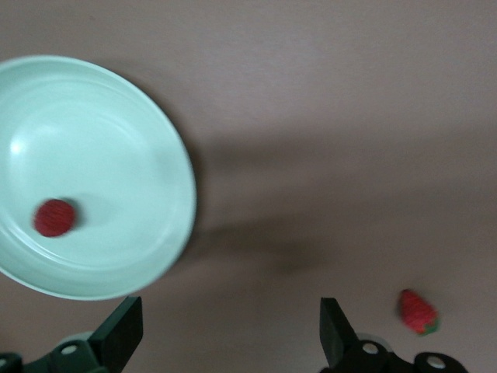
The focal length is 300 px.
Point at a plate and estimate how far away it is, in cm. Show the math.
Location: (124, 148)
Endpoints: (98, 66), (98, 300)
Size in pixels = 300 − 66 = 234 px
Real size ≈ 19.2 cm
Depth = focal length × real size / size in pixels = 300 × 19.2 / 234 = 24.6 cm
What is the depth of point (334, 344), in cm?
12.2
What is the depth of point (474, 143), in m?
0.251
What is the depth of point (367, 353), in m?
0.101
